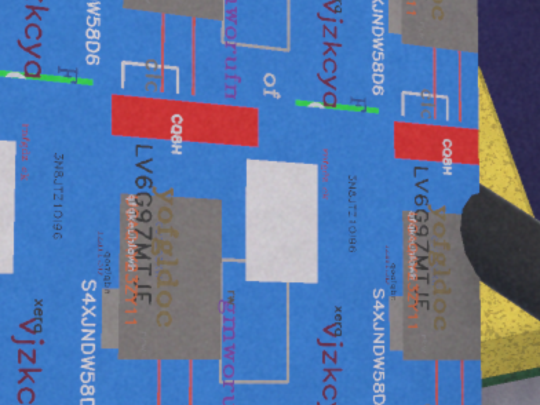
- pixel (160, 168) vs pixel (482, 396) nearer camera: Pixel (160, 168)
- pixel (486, 36) z distance from camera: 0.661 metres
- pixel (210, 393) → pixel (486, 36) length: 0.311 metres
- sensor-to-pixel (521, 112) distance: 0.649 metres
- pixel (210, 393) depth estimate: 0.390 metres
- pixel (65, 172) distance from lens: 0.373 metres
- pixel (471, 0) distance from viewpoint: 0.443 metres
- real distance pixel (482, 396) to pixel (65, 172): 0.288 metres
